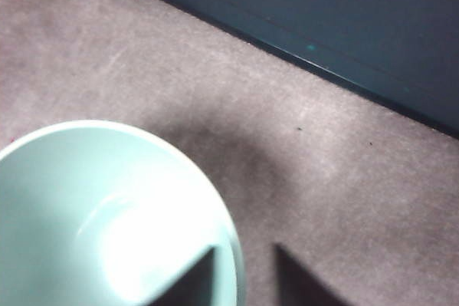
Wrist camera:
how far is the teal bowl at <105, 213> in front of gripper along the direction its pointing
~4.5 cm
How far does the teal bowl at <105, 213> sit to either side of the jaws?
6.8 cm left
